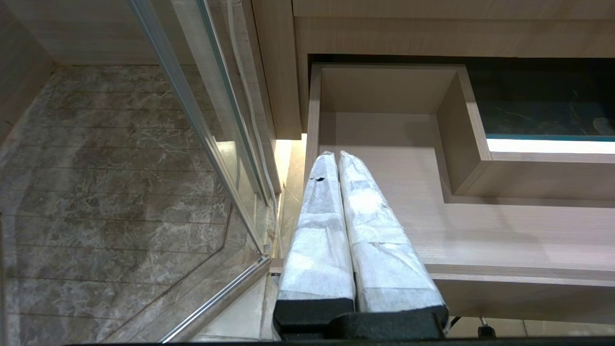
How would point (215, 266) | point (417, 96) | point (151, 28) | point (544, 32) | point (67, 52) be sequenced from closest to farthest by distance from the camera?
point (151, 28), point (544, 32), point (417, 96), point (215, 266), point (67, 52)

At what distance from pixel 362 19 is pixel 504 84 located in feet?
1.591

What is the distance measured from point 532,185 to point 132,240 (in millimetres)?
849

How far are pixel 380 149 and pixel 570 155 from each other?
29.3 centimetres

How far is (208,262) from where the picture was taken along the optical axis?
73.6 cm

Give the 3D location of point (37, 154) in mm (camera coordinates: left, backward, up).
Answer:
(786, -926, 55)

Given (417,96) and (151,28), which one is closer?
(151,28)

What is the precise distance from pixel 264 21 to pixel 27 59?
39.70 inches

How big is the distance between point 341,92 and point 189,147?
0.511 m

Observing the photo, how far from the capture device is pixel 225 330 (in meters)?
0.676

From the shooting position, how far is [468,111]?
0.512m

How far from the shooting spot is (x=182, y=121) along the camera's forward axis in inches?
38.40

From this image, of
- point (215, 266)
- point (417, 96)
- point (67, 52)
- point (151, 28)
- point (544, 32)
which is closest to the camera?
point (151, 28)

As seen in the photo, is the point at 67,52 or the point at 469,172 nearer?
the point at 469,172

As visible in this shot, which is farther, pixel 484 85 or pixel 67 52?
pixel 67 52

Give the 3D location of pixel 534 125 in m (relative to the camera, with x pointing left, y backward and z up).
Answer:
(-0.500, -0.691, 0.103)

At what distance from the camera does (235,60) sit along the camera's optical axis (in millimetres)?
453

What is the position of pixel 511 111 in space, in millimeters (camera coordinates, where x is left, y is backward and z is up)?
(-465, -716, 140)

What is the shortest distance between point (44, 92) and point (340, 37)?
1090 mm

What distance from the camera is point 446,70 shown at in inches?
22.08

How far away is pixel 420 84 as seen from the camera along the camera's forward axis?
0.594 m

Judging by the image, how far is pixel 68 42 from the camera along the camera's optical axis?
105.9 centimetres

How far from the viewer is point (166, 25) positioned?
28.0cm
